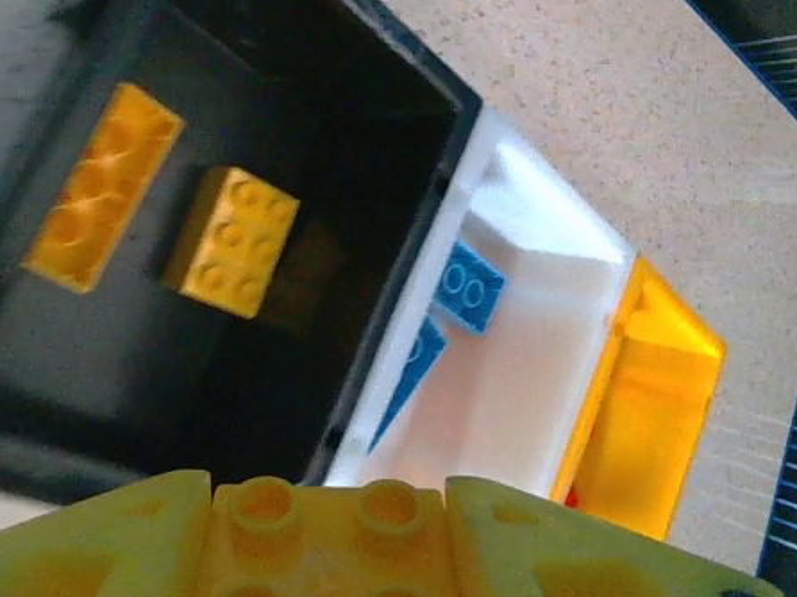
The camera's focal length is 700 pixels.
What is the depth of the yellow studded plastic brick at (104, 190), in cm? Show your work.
Real size ≈ 6.5 cm
Edges: (56, 281), (153, 100)
Size in the image = √((153 - 56)² + (281 - 100)²) = 205 px
Depth = focal length · real size / size in the image = 700 · 6.5 / 205 = 22.2 cm
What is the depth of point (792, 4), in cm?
46.0
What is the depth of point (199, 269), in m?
0.243
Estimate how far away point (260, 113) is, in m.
0.273
